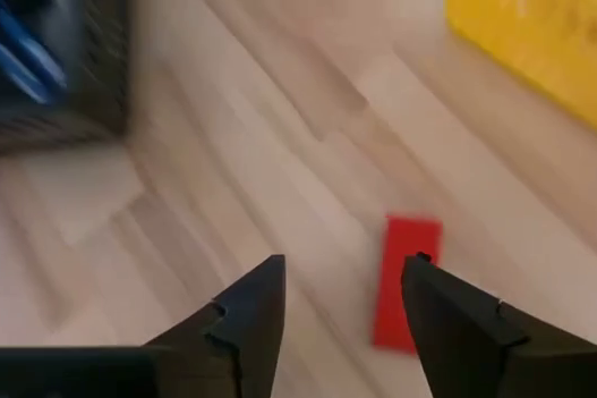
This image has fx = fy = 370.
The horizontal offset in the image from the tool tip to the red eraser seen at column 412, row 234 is 2.6 centimeters right.
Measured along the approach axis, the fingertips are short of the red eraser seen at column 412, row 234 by 2.8 centimeters.
